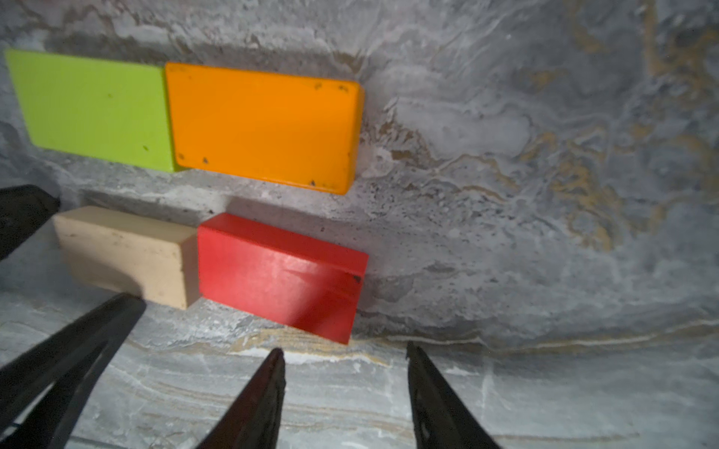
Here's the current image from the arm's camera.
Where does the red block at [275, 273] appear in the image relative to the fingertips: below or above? Above
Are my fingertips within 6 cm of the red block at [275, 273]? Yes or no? Yes
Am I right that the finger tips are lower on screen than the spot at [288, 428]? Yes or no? No
